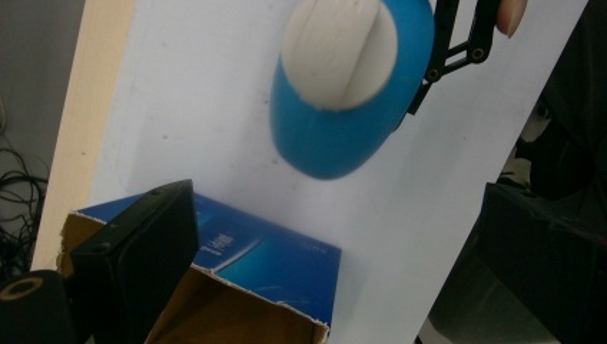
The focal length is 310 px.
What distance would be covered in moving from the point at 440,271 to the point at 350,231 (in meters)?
0.124

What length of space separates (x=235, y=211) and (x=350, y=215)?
15.1cm

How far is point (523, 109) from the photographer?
0.351 meters

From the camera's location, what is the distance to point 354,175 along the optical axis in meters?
0.391

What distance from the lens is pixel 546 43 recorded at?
33.8 centimetres

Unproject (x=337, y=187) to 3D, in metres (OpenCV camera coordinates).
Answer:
(0.042, 0.018, 0.396)

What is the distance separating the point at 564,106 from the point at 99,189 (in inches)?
28.02

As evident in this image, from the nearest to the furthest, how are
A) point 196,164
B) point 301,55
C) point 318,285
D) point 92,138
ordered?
point 301,55
point 318,285
point 196,164
point 92,138

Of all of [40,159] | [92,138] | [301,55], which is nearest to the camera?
[301,55]

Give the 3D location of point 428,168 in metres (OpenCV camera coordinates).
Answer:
(0.152, -0.005, 0.377)

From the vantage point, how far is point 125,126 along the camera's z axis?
0.432m

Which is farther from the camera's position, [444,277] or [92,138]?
[92,138]

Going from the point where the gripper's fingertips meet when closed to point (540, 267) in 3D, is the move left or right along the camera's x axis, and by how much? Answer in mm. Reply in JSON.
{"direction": "right", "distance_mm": 46}

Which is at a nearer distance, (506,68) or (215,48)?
(506,68)

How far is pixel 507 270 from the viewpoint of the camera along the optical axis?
0.273 feet

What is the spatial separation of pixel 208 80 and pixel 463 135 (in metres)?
0.323

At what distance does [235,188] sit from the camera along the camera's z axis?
0.419m

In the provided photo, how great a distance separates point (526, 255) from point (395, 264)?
1.129ft

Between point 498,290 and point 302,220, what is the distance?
317 millimetres

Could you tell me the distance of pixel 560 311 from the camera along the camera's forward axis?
0.067 metres

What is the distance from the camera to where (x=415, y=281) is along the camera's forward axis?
400 millimetres

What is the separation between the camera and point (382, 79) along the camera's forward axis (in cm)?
9.4

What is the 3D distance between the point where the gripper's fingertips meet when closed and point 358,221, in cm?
29.7

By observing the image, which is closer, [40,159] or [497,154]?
[497,154]

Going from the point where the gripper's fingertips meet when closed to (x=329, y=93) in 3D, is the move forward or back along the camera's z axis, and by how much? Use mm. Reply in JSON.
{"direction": "back", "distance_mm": 19}

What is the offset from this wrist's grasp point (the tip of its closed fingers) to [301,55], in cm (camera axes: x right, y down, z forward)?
(-1.0, -4.2, -2.1)

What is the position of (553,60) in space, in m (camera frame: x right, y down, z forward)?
(0.275, -0.123, 0.340)
